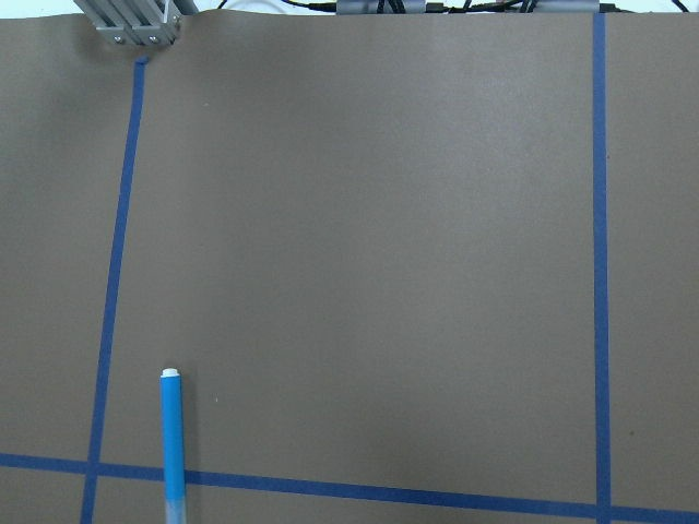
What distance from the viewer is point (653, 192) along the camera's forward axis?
396 mm

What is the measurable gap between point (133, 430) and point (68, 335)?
0.326ft

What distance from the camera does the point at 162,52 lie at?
0.460m

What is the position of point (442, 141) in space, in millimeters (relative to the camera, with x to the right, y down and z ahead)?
(78, -99, 420)

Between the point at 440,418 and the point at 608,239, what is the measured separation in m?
0.192

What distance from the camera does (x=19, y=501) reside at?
1.333 ft

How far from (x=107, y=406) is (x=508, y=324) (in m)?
0.330

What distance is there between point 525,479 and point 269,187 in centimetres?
30.6

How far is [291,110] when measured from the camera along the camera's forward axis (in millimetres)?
438

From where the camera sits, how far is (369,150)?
0.426 meters

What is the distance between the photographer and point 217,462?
1.301 ft

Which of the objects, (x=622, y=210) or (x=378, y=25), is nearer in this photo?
(x=622, y=210)

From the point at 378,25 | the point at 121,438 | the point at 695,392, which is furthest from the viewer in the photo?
the point at 378,25

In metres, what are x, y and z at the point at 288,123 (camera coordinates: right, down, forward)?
(-0.053, -0.118, 0.436)

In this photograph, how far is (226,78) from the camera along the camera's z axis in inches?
17.68

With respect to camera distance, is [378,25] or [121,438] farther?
[378,25]

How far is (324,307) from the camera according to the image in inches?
16.08

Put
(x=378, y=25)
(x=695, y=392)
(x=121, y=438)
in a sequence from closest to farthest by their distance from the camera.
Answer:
1. (x=695, y=392)
2. (x=121, y=438)
3. (x=378, y=25)

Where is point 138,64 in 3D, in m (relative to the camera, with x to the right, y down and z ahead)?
(-0.193, -0.179, 0.459)

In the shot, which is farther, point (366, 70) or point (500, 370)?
point (366, 70)

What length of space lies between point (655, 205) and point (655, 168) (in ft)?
0.100

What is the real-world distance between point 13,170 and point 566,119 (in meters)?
0.486

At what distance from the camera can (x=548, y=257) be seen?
1.302 feet
